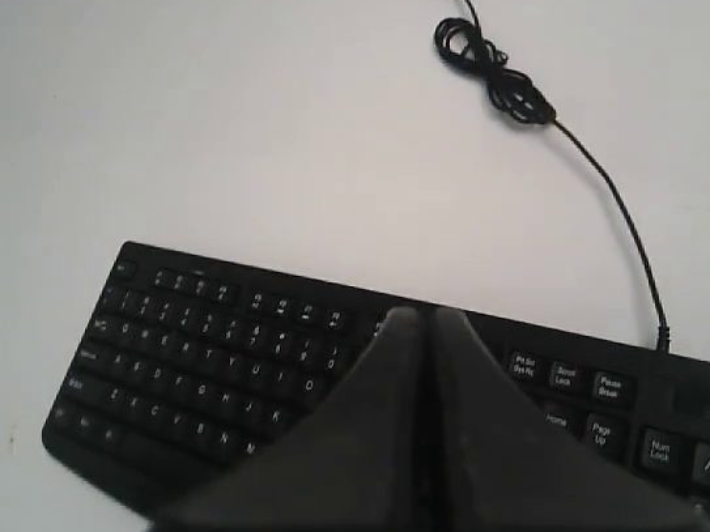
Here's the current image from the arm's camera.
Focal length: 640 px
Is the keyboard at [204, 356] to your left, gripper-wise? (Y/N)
Y.

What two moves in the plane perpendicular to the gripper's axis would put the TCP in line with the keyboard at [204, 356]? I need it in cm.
Left by 12.4 centimetres, then down by 14.0 centimetres.

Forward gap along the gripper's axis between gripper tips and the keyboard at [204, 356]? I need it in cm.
22.7 centimetres.

